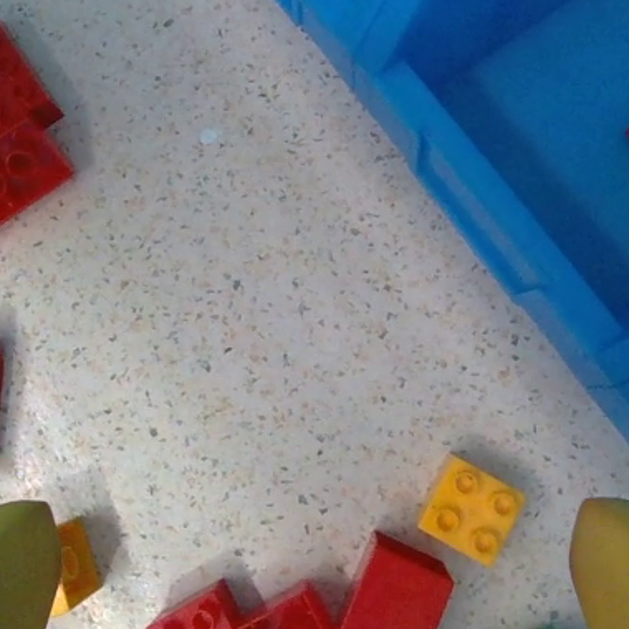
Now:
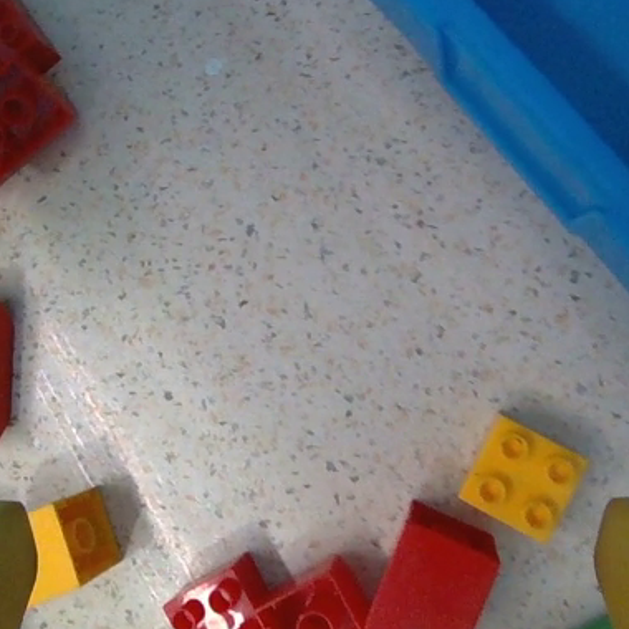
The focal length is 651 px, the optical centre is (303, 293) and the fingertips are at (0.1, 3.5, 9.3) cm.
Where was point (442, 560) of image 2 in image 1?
[404, 582]
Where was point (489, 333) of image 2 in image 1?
[443, 385]
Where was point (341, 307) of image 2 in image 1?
[316, 357]
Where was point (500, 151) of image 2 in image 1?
[458, 230]
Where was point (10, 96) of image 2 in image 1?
[17, 151]
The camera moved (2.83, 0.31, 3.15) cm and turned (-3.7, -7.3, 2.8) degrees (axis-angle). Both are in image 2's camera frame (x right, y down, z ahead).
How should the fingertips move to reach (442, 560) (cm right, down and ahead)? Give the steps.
In image 1: (404, 582)
Lens distortion: small
With the camera's turn undone = (404, 582) rotated by (3.7, 7.3, -2.8) degrees = (501, 533)
Shift in x = 501 - 442 = 59 px
Pixels from centre = 501 - 303 = 198 px
Depth = (focal length * move right - pixels from centre * move ahead) / shift = (651 * 2.83 - 198 * 3.15) / 59 = (1842.33 - 623.7) / 59 = 1218.63 / 59 = 20.7 cm
Right of the camera = (x - centre x) * depth / focal length = (442 - 303) * 20.7 / 651 = 4.4 cm
Down from the camera = (y - centre y) * depth / focal length = (560 - 293) * 20.7 / 651 = 8.5 cm
From the fingertips = (right, down, depth) - fingertips = (4.4, 8.5, 20.7) - (0.1, 3.5, 9.3) = (4.3, 5.0, 11.4) cm
Between the fingers? no
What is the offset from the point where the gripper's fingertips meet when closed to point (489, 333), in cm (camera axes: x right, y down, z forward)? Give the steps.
In image 1: (443, 385)
Lens distortion: small
With the camera's turn undone = (443, 385) rotated by (3.7, 7.3, -2.8) degrees = (535, 336)
Shift in x = 535 - 489 = 46 px
Pixels from centre = 535 - 303 = 232 px
Depth = (focal length * move right - pixels from centre * move ahead) / shift = (651 * 2.83 - 232 * 3.15) / 46 = (1842.33 - 730.8) / 46 = 1111.53 / 46 = 24.2 cm
Right of the camera = (x - centre x) * depth / focal length = (489 - 303) * 24.2 / 651 = 6.9 cm
Down from the camera = (y - centre y) * depth / focal length = (333 - 293) * 24.2 / 651 = 1.5 cm
From the fingertips = (right, down, depth) - fingertips = (6.9, 1.5, 24.2) - (0.1, 3.5, 9.3) = (6.8, -2.0, 14.9) cm
Between the fingers? no
